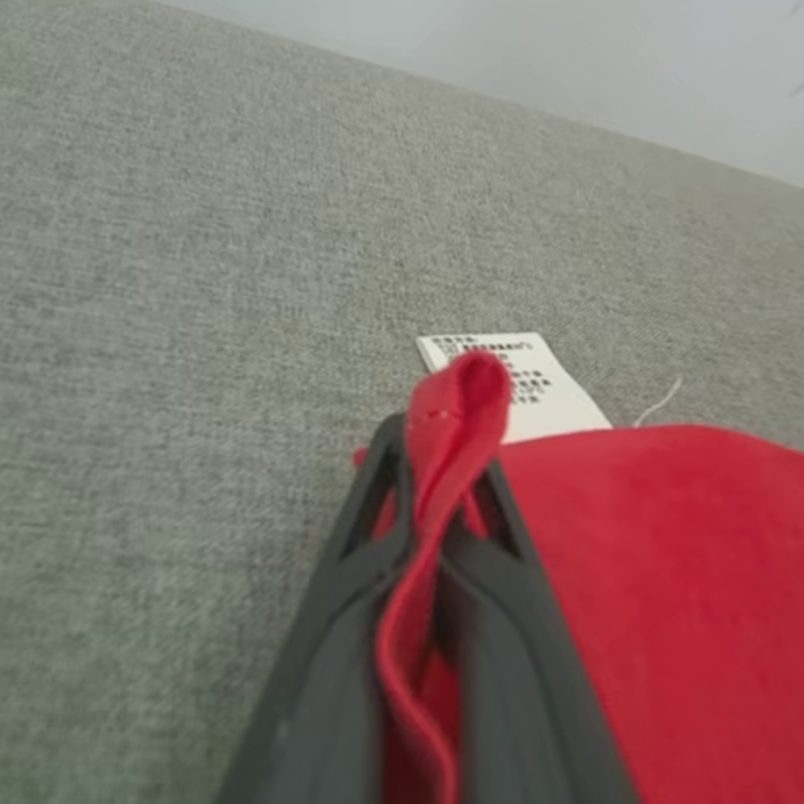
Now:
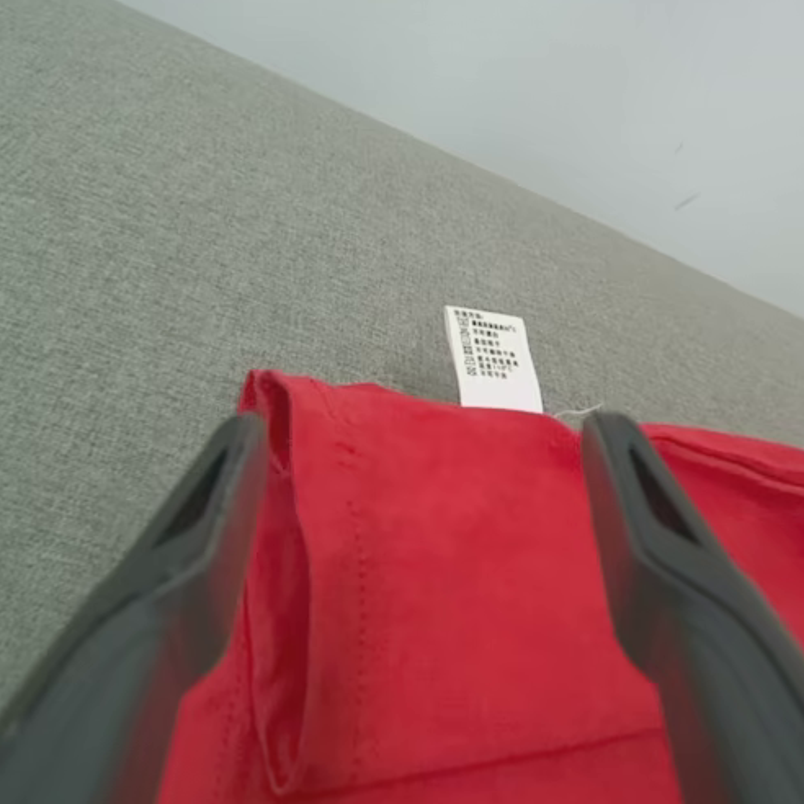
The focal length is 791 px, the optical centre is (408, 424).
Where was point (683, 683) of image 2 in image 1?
on the gripper
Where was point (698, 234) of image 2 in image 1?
out of view
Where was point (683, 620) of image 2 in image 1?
on the gripper
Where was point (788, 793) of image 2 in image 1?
on the gripper
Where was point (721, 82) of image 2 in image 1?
out of view
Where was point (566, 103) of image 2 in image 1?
out of view
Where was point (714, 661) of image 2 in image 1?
on the gripper
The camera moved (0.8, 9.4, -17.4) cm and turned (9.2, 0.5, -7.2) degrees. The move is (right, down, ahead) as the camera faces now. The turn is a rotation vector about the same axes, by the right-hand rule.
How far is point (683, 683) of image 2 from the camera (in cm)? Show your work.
Same point in image 1: it moves with the camera, so can't triangulate
Depth by eye ~ 7.6 cm
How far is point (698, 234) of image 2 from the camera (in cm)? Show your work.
Same point in image 1: out of view, so can't triangulate
Depth by eye ~ 63.7 cm
